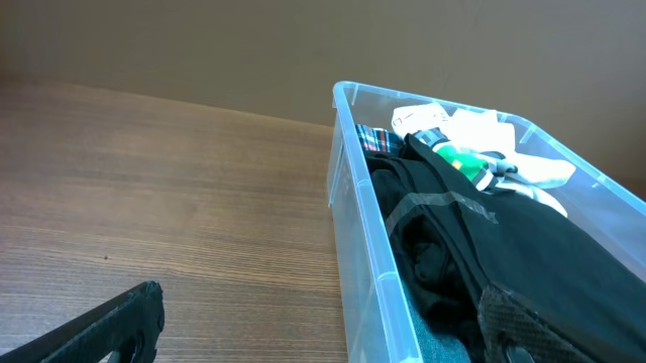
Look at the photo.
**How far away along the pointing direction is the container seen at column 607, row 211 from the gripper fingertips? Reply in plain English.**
The forward offset of the container from the gripper's fingertips along the approach axis is 19.9 cm.

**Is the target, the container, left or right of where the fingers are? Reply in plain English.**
To line up with the container, the gripper must shift right.

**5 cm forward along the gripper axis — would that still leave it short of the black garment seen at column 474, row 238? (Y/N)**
Y

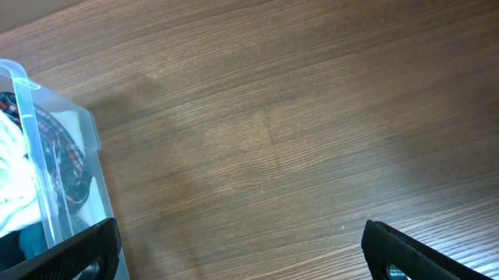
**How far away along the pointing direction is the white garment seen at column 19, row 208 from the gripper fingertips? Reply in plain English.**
The forward offset of the white garment seen at column 19, row 208 from the gripper's fingertips along the approach axis is 13.6 cm.

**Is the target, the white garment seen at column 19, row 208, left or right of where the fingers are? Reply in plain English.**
To line up with the white garment seen at column 19, row 208, the gripper must shift left.

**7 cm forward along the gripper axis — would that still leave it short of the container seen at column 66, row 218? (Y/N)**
Y

